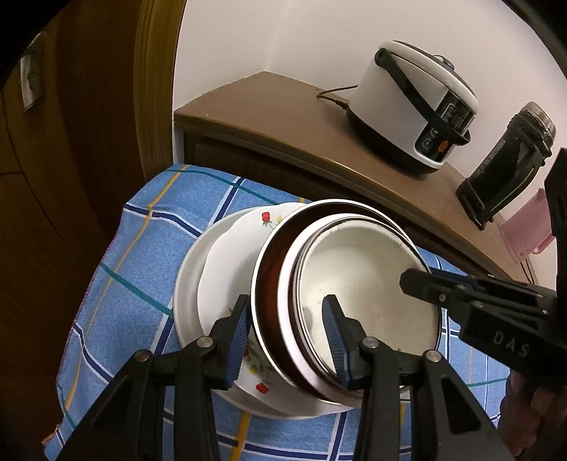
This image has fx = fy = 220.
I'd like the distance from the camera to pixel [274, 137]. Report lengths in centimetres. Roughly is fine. ~25 centimetres.
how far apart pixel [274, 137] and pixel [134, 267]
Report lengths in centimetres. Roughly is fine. ~21 centimetres.
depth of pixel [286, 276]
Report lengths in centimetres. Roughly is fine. ~10 centimetres.
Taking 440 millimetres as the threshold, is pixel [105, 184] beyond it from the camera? No.
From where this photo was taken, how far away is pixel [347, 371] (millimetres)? ~67 millimetres.
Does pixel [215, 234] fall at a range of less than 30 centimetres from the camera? Yes.
